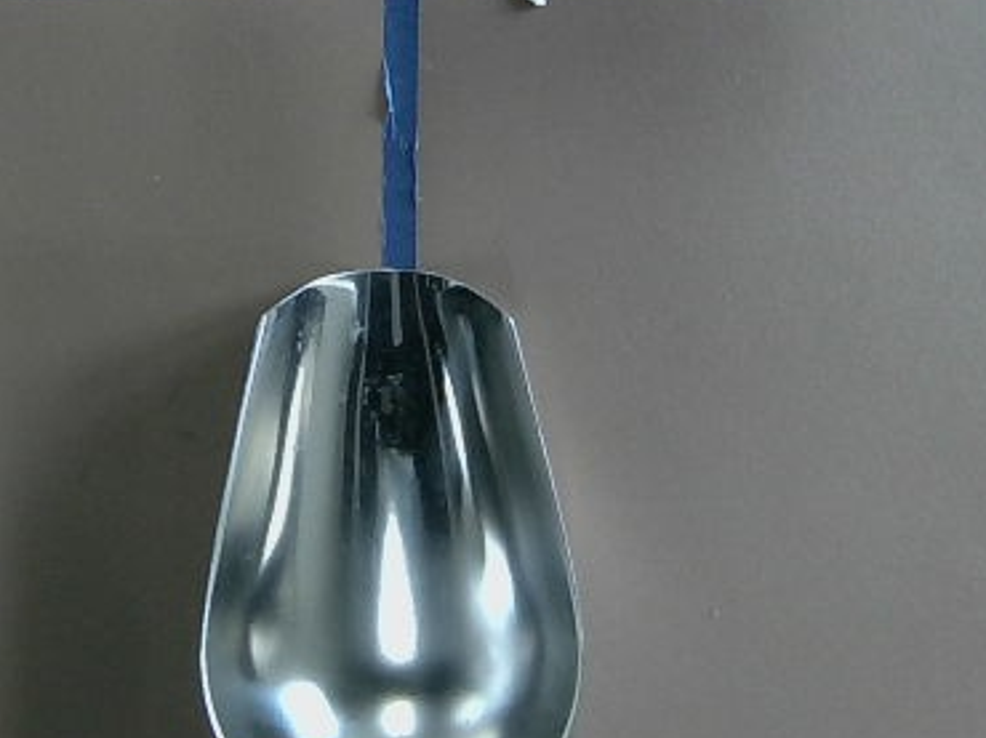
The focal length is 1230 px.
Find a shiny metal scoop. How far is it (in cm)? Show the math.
Position in the image: (387, 624)
Opposite edges: (214, 563), (568, 563)
Size in the image = 568 − 214 = 354 px
Actual size ≈ 9.4 cm
Depth = focal length × actual size ÷ size in the image = 1230 × 9.4 ÷ 354 = 32.7 cm
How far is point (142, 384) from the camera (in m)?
0.363
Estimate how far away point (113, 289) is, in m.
0.364
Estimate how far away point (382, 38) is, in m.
0.359
